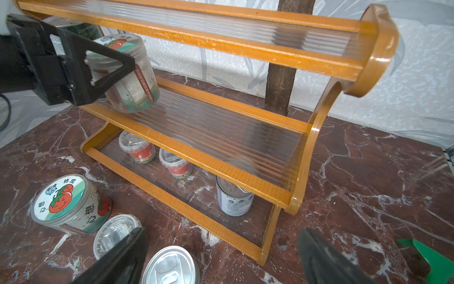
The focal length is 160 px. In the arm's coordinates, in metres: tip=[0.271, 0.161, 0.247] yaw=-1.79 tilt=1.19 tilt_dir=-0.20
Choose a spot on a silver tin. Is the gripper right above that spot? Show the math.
Silver tin: at (172, 266)
Where the gripper would land: (227, 273)
Gap right in the picture ≈ -0.080 m
Gap up in the picture ≈ 0.003 m
Picture right, in the arm's axes = (cos(yaw), sin(yaw)) = (cos(-1.79), sin(-1.79)) = (-0.217, -0.976)
Picture up, in the arm's axes = (-sin(yaw), cos(yaw)) = (0.976, -0.217)
Move = gap right * picture right + gap up * picture up = -0.080 * (-0.217, -0.976) + 0.003 * (0.976, -0.217) = (0.020, 0.077) m
New position = tip + move = (0.271, 0.161) + (0.020, 0.077) = (0.291, 0.238) m
Distance to move = sqrt(0.020^2 + 0.077^2) = 0.080 m
Lined up (within 0.02 m)? 0.080 >= 0.02, so no
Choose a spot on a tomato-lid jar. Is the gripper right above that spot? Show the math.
Tomato-lid jar: at (70, 207)
Where the gripper would land: (227, 273)
Gap right in the picture ≈ -0.259 m
Gap up in the picture ≈ 0.071 m
Picture right, in the arm's axes = (cos(yaw), sin(yaw)) = (cos(-1.79), sin(-1.79)) = (-0.217, -0.976)
Picture up, in the arm's axes = (-sin(yaw), cos(yaw)) = (0.976, -0.217)
Move = gap right * picture right + gap up * picture up = -0.259 * (-0.217, -0.976) + 0.071 * (0.976, -0.217) = (0.125, 0.237) m
New position = tip + move = (0.271, 0.161) + (0.125, 0.237) = (0.396, 0.398) m
Distance to move = sqrt(0.125^2 + 0.237^2) = 0.268 m
Lined up (within 0.02 m)? 0.268 >= 0.02, so no
